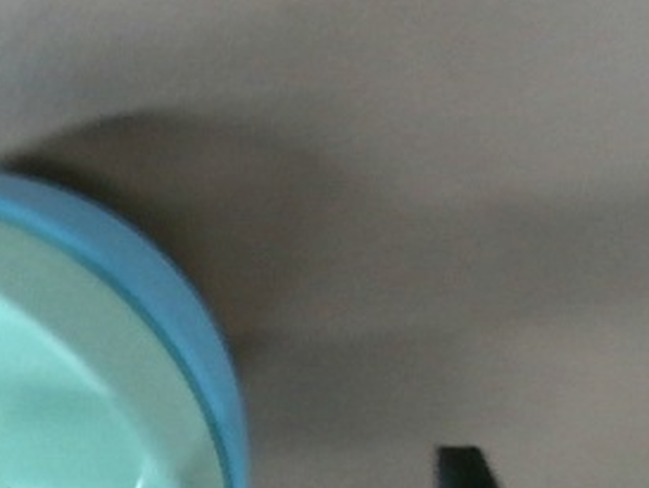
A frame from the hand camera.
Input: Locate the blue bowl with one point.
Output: [203, 341]
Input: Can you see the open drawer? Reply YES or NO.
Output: NO
